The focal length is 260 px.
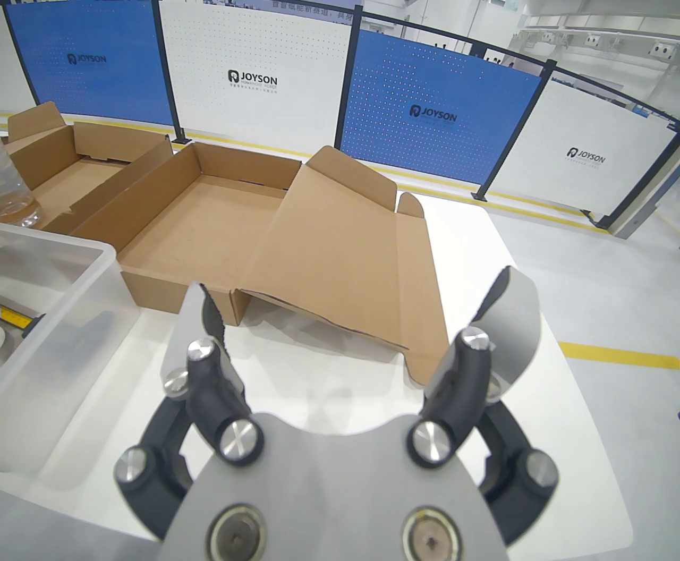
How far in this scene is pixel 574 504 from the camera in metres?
0.222

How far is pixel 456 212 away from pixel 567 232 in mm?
2596

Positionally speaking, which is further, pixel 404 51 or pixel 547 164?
pixel 547 164

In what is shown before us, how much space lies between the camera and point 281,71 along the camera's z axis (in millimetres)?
1970

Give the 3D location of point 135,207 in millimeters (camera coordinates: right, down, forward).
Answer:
(-300, -92, 363)

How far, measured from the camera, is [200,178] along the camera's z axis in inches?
19.67

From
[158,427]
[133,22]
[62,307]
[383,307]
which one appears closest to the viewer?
[158,427]

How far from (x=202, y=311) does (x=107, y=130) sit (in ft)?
2.010

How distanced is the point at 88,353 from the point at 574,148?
10.471 feet

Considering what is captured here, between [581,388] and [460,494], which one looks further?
[581,388]

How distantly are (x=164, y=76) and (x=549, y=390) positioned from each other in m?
3.046

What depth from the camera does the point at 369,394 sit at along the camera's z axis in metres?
0.273

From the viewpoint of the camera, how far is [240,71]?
6.527 ft

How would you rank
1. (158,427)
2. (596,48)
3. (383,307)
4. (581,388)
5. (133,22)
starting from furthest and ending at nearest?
(596,48) > (133,22) > (581,388) > (383,307) > (158,427)

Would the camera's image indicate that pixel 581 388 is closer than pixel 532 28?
Yes

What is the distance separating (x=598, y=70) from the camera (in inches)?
89.05

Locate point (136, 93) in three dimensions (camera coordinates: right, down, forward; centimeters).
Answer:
(-181.8, -159.4, 213.8)

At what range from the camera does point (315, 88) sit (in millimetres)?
2040

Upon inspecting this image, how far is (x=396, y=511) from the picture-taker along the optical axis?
0.158 ft

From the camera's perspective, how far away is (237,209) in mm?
451

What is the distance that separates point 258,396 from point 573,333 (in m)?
1.958

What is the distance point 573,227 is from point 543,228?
1.451ft

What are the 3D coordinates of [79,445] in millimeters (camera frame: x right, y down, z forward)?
(-228, 154, 200)
